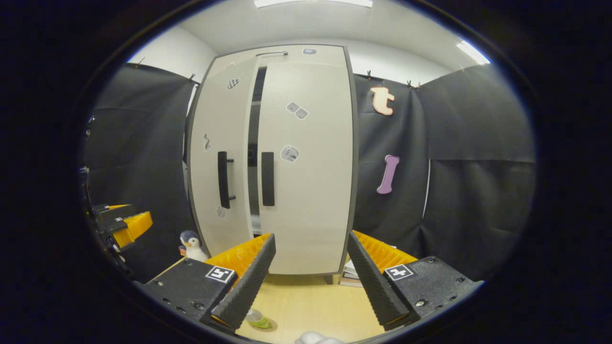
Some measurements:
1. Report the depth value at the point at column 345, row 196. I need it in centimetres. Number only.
38.6
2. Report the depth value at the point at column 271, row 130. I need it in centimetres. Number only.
35.4
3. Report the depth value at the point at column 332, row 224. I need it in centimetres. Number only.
39.4
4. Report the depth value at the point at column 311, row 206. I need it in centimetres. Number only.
38.4
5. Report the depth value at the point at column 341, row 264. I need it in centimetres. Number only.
41.7
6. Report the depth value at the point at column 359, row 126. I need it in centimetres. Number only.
93.7
